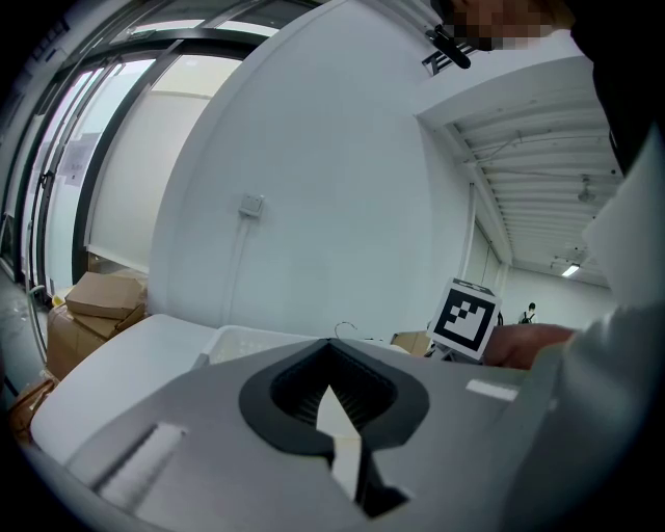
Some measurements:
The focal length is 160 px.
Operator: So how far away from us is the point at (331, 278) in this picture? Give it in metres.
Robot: approximately 0.786 m
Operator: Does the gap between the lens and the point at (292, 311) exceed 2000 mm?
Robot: no
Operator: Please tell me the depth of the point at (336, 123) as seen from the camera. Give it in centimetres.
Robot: approximately 66.9 cm
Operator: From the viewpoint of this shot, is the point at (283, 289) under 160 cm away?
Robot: yes
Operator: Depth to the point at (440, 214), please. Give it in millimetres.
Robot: approximately 1154 mm
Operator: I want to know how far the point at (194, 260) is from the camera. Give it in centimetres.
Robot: approximately 52.3 cm
